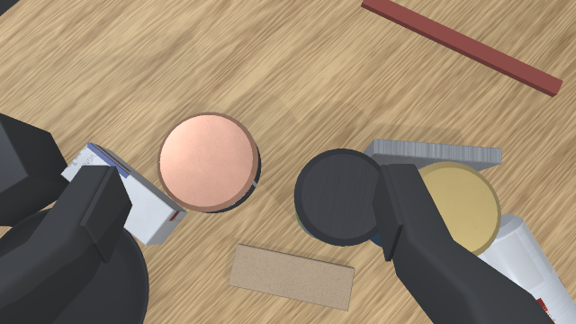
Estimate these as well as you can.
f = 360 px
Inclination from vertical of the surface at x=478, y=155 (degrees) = 90
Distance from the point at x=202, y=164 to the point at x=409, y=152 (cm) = 17
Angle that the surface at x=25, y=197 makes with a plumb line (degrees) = 0
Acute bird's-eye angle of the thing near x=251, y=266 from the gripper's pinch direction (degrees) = 12
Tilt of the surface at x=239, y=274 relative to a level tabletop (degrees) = 0
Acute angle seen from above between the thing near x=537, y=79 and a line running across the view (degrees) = 29
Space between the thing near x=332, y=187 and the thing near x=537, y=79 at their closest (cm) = 17
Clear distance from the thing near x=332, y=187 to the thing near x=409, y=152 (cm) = 3
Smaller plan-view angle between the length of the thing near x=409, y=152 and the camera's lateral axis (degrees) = 5
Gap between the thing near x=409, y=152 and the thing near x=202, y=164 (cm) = 9
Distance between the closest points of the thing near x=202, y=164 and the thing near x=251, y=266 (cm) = 3
